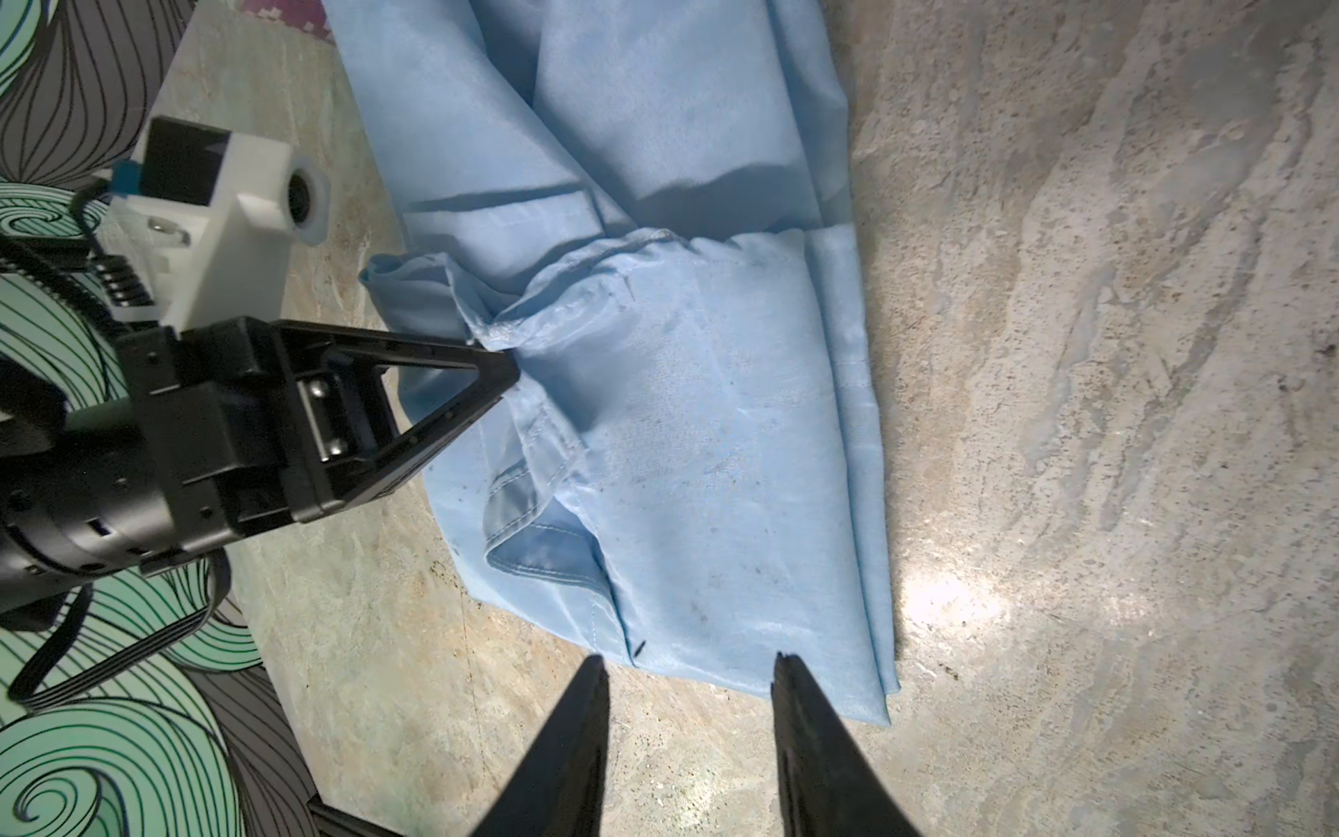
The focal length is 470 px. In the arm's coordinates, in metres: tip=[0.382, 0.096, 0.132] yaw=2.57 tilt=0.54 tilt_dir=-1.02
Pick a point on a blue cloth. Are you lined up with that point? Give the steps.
Blue cloth: at (611, 146)
Going straight down, the gripper lands at: (805, 497)
Gap right in the image: about -0.080 m
Gap up in the image: about 0.121 m
Image right, in the arm's axes = (cos(yaw), sin(yaw)) = (cos(2.57), sin(2.57)) = (-0.841, 0.541)
Image up, in the arm's axes = (-sin(yaw), cos(yaw)) = (-0.541, -0.841)
Move = gap right * image right + gap up * image up = -0.080 * (-0.841, 0.541) + 0.121 * (-0.541, -0.841) = (0.002, -0.145) m
Target = tip + move = (0.382, 0.096) + (0.002, -0.145) = (0.384, -0.049) m
Length of the move = sqrt(0.002^2 + (-0.145)^2) = 0.145 m
Lined up (within 0.02 m)? 0.145 >= 0.02, so no
